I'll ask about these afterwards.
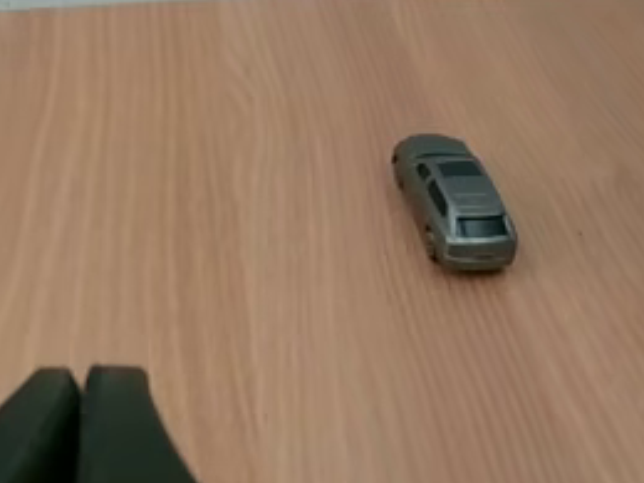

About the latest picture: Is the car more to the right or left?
right
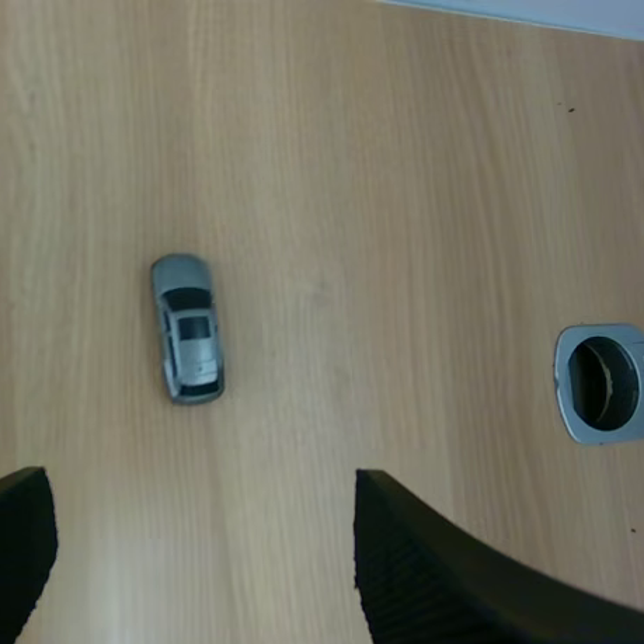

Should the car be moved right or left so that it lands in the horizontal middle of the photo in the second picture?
right
